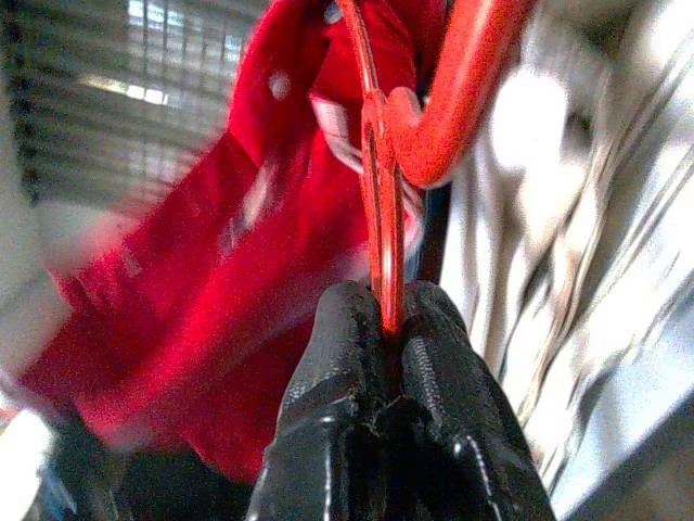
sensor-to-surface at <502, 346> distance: 232 mm
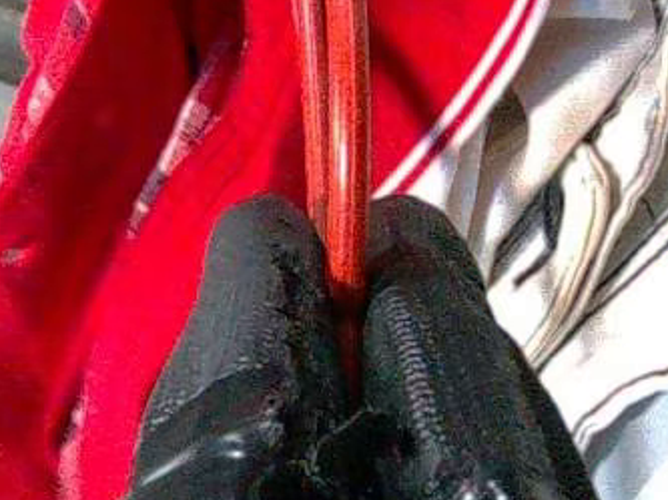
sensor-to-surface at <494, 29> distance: 188 mm
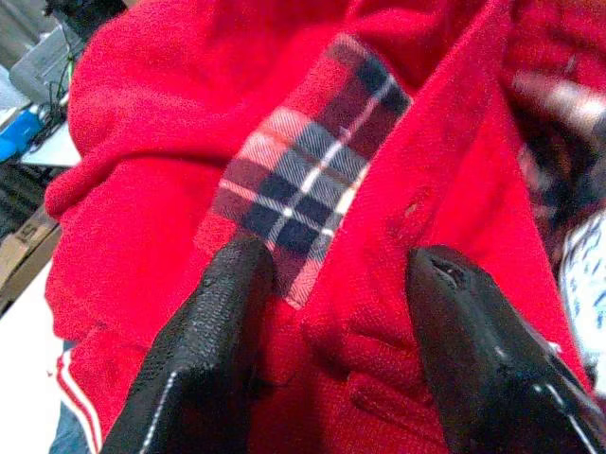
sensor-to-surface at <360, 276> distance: 95 mm
